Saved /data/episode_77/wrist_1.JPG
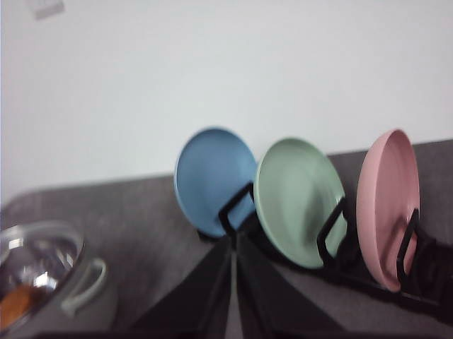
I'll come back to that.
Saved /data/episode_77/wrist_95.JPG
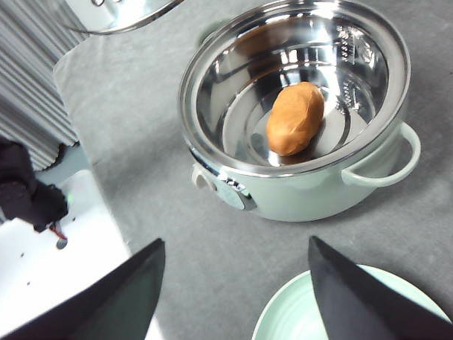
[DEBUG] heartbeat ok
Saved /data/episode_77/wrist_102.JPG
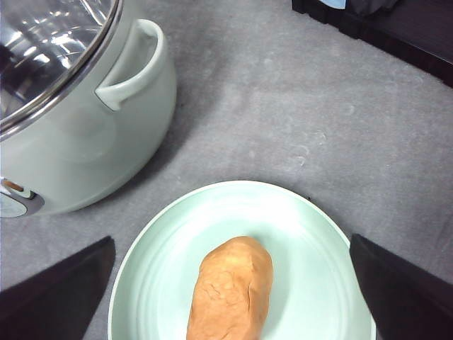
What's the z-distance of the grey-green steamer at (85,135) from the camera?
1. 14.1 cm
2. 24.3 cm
2

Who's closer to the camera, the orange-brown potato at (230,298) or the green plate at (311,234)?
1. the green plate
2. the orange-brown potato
2

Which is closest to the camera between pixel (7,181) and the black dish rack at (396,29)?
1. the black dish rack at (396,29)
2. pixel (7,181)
2

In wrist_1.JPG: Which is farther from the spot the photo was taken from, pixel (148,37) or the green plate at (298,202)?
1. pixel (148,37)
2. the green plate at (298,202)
1

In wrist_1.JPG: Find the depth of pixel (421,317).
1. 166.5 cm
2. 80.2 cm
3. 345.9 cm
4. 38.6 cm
4

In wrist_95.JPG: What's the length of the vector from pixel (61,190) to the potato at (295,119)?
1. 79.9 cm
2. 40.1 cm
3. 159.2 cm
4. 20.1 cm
2

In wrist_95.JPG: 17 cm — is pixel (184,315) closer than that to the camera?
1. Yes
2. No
2

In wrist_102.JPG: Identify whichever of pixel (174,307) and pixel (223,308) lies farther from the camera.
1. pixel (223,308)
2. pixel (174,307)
2

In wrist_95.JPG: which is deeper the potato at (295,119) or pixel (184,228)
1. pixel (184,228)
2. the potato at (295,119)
1

